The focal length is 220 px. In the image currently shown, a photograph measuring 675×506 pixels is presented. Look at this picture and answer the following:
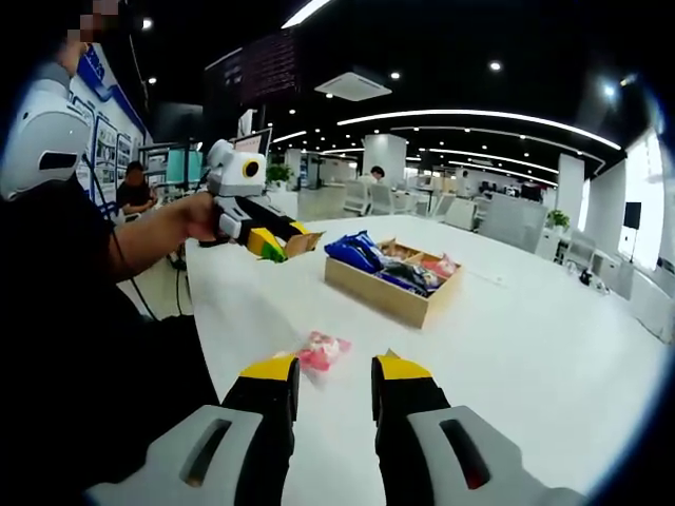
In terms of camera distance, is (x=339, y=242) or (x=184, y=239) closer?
(x=184, y=239)

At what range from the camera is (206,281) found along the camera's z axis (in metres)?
0.37

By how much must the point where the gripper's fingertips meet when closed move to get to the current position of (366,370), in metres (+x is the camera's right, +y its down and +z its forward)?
(0.022, 0.068, 0.089)

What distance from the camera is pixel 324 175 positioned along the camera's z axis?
16.446ft

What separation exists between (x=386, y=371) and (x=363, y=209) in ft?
10.91

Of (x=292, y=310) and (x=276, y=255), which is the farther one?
(x=292, y=310)

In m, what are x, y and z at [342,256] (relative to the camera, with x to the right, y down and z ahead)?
(0.011, 0.001, 0.389)

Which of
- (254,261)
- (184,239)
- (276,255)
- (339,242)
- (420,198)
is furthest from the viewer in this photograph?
(420,198)

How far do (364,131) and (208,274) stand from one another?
5470mm

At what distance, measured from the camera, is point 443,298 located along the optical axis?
0.34 m

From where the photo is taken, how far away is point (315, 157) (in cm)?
491.3

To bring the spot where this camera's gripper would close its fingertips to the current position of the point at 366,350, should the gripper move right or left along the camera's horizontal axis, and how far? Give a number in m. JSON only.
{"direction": "right", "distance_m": 0.025}

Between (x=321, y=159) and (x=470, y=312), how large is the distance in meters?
5.23

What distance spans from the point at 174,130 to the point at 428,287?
184.1 centimetres

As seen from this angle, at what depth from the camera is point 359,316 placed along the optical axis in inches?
12.36

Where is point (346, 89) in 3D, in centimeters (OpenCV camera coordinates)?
(16.8, -262.7, 277.1)

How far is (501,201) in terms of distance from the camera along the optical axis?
1.09 metres

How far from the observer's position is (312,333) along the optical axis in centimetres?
26.2

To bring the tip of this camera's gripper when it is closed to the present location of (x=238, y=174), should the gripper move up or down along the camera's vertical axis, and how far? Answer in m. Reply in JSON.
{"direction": "up", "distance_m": 0.163}

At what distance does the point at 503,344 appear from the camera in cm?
23.9

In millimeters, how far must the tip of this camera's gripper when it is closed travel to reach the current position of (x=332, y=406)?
94

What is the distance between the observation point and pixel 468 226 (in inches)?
182.76

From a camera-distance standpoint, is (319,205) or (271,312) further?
(319,205)

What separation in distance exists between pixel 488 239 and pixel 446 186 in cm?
452.9

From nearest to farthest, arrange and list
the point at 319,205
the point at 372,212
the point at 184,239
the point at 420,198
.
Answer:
the point at 184,239 → the point at 372,212 → the point at 420,198 → the point at 319,205

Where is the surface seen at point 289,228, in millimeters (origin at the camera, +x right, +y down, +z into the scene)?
(-61, -37, 290)

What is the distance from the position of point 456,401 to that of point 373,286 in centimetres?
21.0
